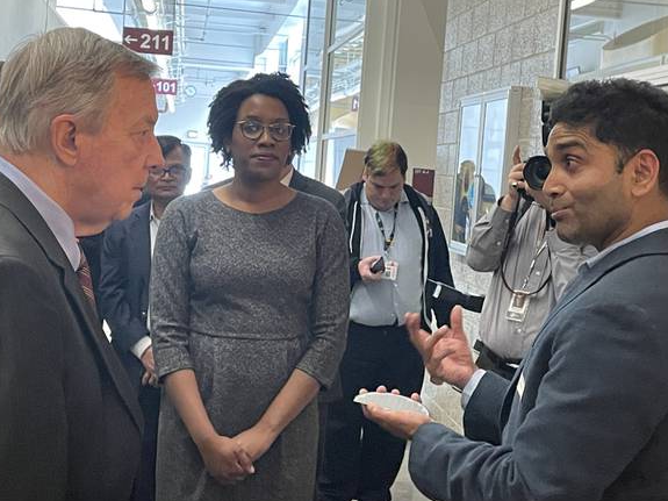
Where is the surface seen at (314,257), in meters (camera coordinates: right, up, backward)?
(-0.05, -0.02, -2.19)

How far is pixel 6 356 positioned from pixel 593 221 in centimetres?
93

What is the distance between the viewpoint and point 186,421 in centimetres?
208

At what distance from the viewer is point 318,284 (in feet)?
7.23

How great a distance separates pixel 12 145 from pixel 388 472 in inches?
114

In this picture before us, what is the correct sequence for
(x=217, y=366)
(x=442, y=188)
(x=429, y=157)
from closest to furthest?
(x=217, y=366) → (x=442, y=188) → (x=429, y=157)

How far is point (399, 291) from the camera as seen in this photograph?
3.63 meters

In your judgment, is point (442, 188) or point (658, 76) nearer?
point (658, 76)

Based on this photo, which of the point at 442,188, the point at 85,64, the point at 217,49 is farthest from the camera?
the point at 217,49

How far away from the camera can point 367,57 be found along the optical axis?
7.68 meters

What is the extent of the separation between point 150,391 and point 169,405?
992 mm

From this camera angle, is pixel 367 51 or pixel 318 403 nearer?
pixel 318 403

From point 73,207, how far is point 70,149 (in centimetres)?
10

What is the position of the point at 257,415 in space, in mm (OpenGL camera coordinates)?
(-200, -432, -2134)

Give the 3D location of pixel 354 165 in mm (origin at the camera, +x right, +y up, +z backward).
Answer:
(136, 546, -5166)

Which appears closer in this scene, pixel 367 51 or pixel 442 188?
pixel 442 188

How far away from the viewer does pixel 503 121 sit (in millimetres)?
4002

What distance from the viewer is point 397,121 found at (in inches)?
289

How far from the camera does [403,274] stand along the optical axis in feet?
12.0

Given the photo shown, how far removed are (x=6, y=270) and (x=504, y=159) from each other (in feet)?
10.7

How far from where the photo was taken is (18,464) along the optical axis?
1070mm

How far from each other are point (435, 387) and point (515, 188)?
2707 mm

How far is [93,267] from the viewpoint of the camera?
9.82 ft
